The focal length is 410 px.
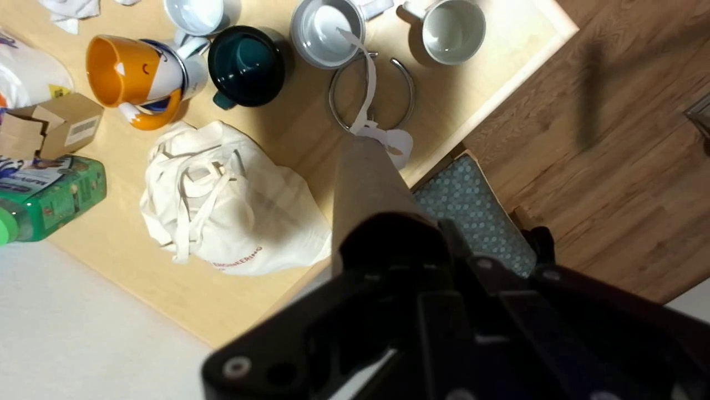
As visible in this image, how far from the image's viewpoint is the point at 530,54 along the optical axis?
587 mm

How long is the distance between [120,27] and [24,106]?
17.3 centimetres

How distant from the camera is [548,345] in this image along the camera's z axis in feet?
0.279

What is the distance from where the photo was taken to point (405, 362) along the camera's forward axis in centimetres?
8.9

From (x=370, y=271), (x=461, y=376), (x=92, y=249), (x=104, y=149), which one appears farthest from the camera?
(x=92, y=249)

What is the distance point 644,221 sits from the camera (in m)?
1.511

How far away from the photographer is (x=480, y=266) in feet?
0.416

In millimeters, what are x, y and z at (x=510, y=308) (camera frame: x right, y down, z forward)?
(37, 26, 98)

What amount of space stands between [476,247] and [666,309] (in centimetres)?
98.7

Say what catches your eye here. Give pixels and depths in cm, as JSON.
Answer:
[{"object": "orange mug", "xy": [133, 66], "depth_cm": 48.4}, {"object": "pale mug", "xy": [454, 30], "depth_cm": 53.8}, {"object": "white mug", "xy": [327, 34], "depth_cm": 55.2}, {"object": "black mug", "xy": [248, 65], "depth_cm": 61.5}, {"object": "bag", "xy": [238, 210], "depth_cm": 59.9}]

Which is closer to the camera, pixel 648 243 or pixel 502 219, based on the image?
pixel 502 219

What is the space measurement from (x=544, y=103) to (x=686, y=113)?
460mm

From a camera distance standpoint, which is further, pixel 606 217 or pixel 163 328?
pixel 606 217

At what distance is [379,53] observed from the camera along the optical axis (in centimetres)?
59.4

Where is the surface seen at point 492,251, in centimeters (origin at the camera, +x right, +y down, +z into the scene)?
(35.2, 13.1, 106.3)

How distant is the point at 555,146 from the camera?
4.624 ft

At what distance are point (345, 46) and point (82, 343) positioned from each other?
68.1cm

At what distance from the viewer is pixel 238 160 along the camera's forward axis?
592 millimetres
